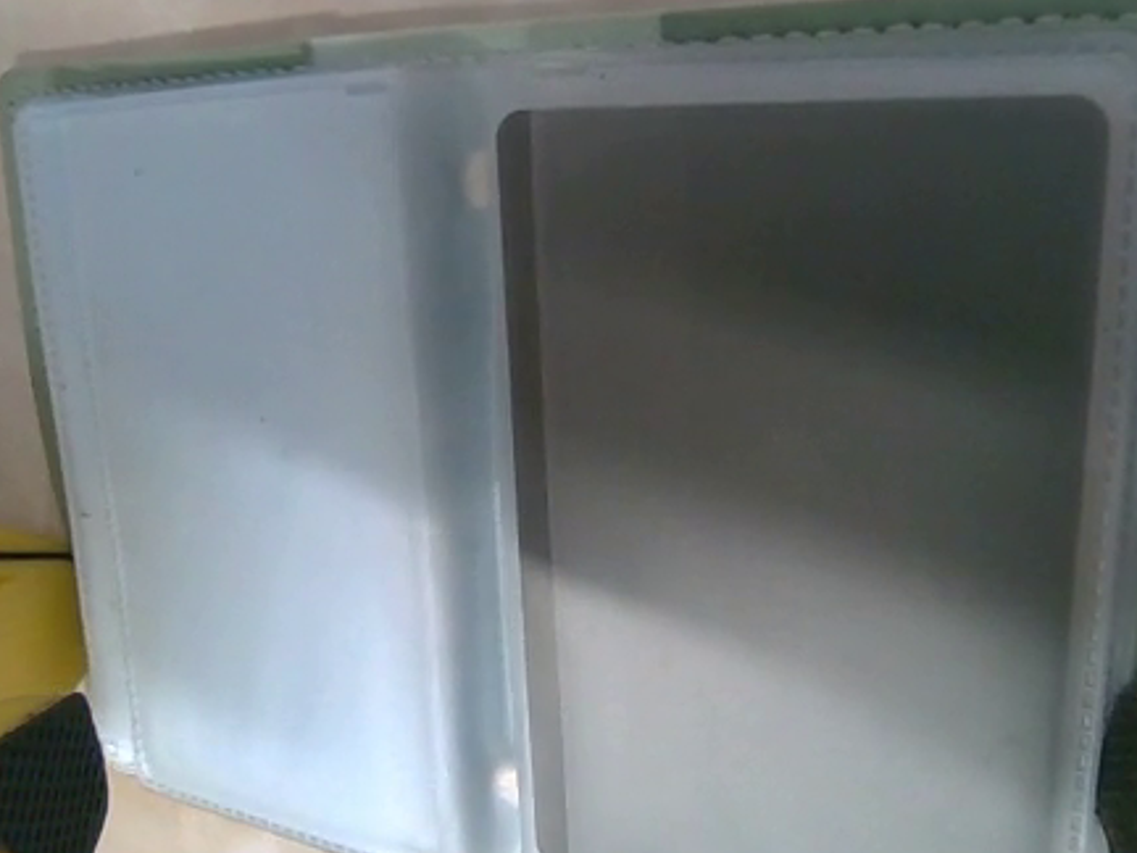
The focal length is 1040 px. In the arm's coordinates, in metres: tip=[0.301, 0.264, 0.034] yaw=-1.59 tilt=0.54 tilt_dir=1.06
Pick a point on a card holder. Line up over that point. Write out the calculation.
Card holder: at (232, 504)
Where the gripper would land: (681, 661)
Offset right in the image ~ -0.059 m
Offset up in the image ~ 0.010 m
Image right, in the arm's axes = (cos(yaw), sin(yaw)) = (cos(-1.59), sin(-1.59)) = (-0.019, -1.000)
Image up, in the arm's axes = (-sin(yaw), cos(yaw)) = (1.000, -0.019)
Move = offset right * image right + offset up * image up = -0.059 * (-0.019, -1.000) + 0.010 * (1.000, -0.019) = (0.011, 0.059) m
Target = tip + move = (0.301, 0.264) + (0.011, 0.059) = (0.312, 0.323) m
Length of the move = sqrt(0.011**2 + 0.059**2) = 0.060 m
Lined up before the move (within 0.02 m)? 0.060 >= 0.02, so no
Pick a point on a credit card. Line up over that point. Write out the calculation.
Credit card: at (809, 504)
Where the gripper would land: (681, 661)
Offset right in the image ~ 0.013 m
Offset up in the image ~ 0.020 m
Image right, in the arm's axes = (cos(yaw), sin(yaw)) = (cos(-1.59), sin(-1.59)) = (-0.019, -1.000)
Image up, in the arm's axes = (-sin(yaw), cos(yaw)) = (1.000, -0.019)
Move = offset right * image right + offset up * image up = 0.013 * (-0.019, -1.000) + 0.020 * (1.000, -0.019) = (0.020, -0.013) m
Target = tip + move = (0.301, 0.264) + (0.020, -0.013) = (0.321, 0.251) m
Length of the move = sqrt(0.020**2 + (-0.013)**2) = 0.024 m
Lined up before the move (within 0.02 m)? 0.024 >= 0.02, so no
